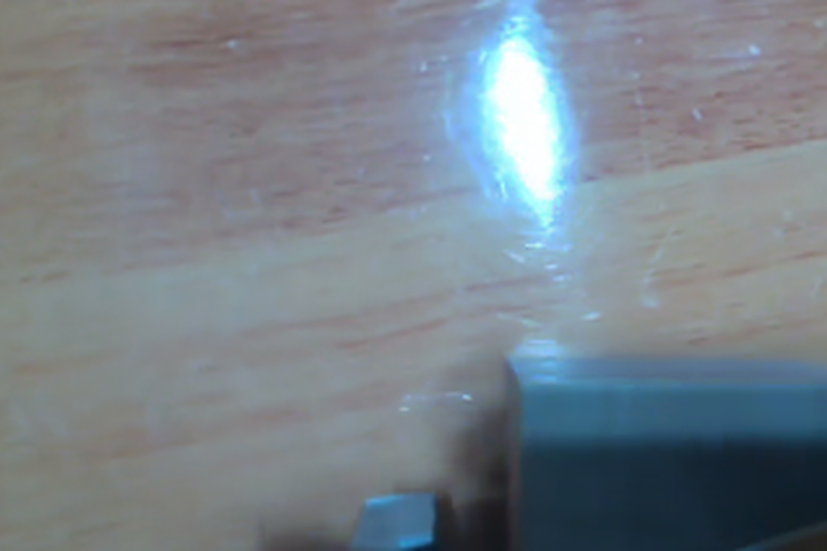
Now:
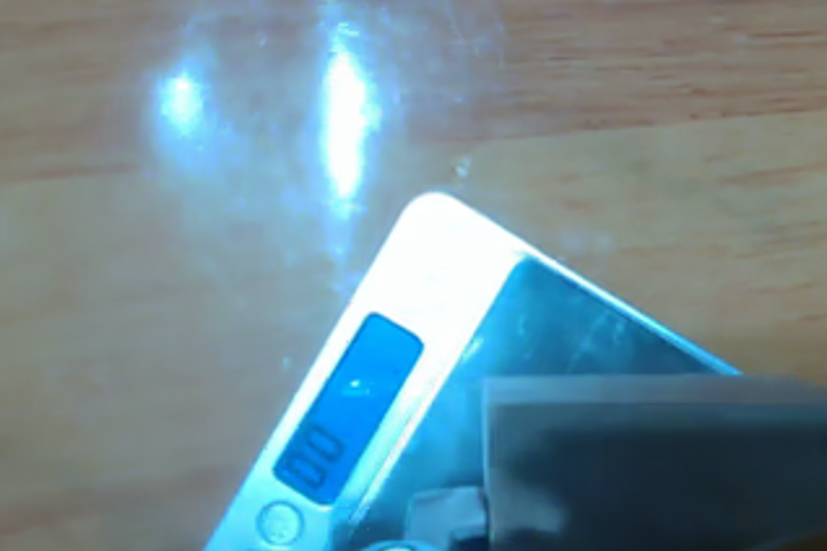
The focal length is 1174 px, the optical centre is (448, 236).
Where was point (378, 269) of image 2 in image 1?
out of view
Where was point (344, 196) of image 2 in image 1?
out of view
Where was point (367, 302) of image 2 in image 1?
out of view
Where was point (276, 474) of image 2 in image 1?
out of view
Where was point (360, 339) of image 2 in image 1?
out of view
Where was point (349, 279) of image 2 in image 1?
out of view
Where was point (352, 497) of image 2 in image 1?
out of view
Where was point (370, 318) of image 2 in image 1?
out of view
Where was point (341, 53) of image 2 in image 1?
out of view
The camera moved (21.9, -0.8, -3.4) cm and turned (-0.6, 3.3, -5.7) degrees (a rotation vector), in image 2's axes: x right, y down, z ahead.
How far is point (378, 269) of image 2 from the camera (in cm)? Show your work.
In image 1: out of view, so can't triangulate
Depth by eye ≈ 26.6 cm
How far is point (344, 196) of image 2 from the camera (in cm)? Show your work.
In image 1: out of view, so can't triangulate
Depth by eye ≈ 27.7 cm
